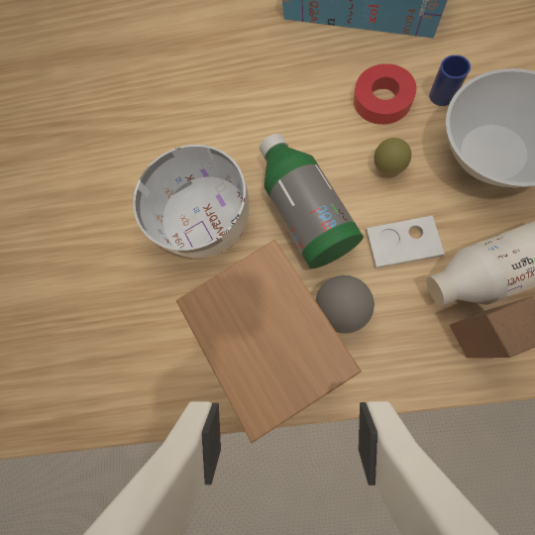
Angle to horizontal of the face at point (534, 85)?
66°
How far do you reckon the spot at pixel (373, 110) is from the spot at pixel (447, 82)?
8 centimetres
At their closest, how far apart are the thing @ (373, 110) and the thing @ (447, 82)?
2 centimetres
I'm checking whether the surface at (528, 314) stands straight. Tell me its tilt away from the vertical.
90°
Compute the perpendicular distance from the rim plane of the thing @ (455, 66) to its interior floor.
4 centimetres
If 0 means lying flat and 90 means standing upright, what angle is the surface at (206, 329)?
0°
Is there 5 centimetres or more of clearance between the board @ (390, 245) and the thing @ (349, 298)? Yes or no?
No
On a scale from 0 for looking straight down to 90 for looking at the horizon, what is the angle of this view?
17°
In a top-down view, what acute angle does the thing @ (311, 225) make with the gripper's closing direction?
63°
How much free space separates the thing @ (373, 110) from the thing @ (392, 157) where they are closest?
4 centimetres
